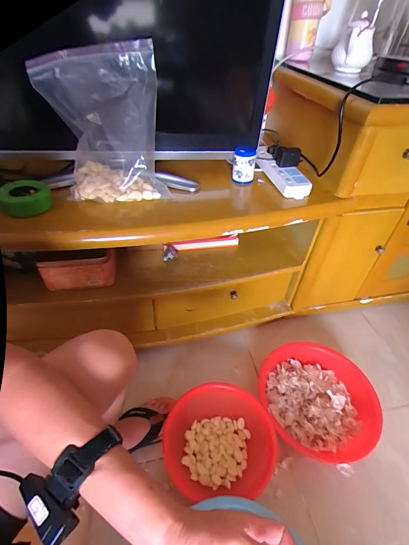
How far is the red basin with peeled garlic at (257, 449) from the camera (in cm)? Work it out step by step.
Edge pixels: (219, 382), (219, 496)
Actual size ~ 28.8 cm
Size in the image = 496 - 382 = 114 px
Focal length ~ 290 px
Distance from the camera = focal length * actual size / size in the image = 290 * 28.8 / 114 = 73.3 cm
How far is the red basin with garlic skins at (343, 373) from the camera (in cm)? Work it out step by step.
Edge pixels: (261, 403), (380, 403)
Actual size ~ 33.5 cm
Size in the image = 380 - 261 = 119 px
Distance from the camera = focal length * actual size / size in the image = 290 * 33.5 / 119 = 81.6 cm
